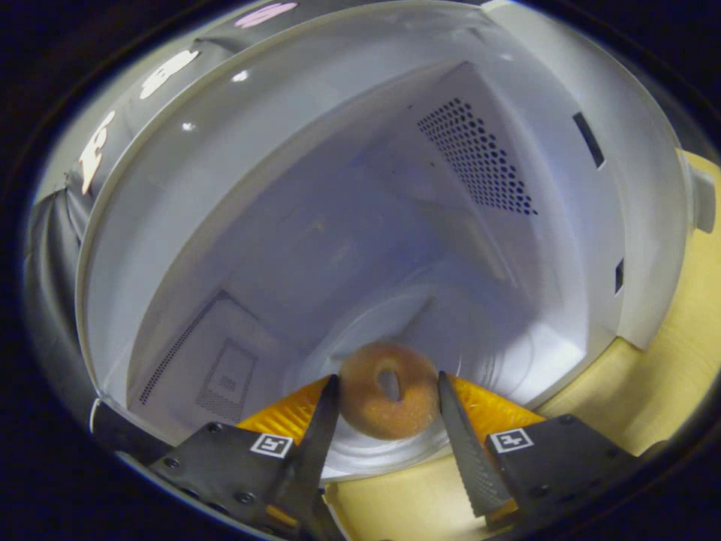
Input: How far into the scene is the brown doughnut at (369, 417), counting from the camera (centimetres)? Round it. Format: JSON
Output: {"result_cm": 11}
Input: Depth reading at the spot at pixel (351, 394) (centimetres)? Round it. Format: JSON
Output: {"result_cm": 12}
Input: Roughly how far is the brown doughnut at (369, 417) from the spot at pixel (487, 414) in the actual scene (centimetres)? Round it. Format: JSON
Output: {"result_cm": 6}
Input: distance camera the spot at pixel (536, 373)
In centimetres, please. Round it. Format: JSON
Output: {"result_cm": 11}
Input: Compute the depth of the spot at pixel (342, 385) in camera coordinates. In centimetres, please. Round it. Format: JSON
Output: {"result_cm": 13}
Input: So which is further, the spot at pixel (333, 379) or the spot at pixel (417, 415)? Format: JSON
Output: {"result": "spot at pixel (333, 379)"}
Input: camera to the spot at pixel (487, 414) distance pls
In centimetres, please. Round it. Format: JSON
Output: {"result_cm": 8}
Input: From the viewpoint of this shot, is the spot at pixel (441, 392) under 6 cm away? Format: JSON
Output: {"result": false}
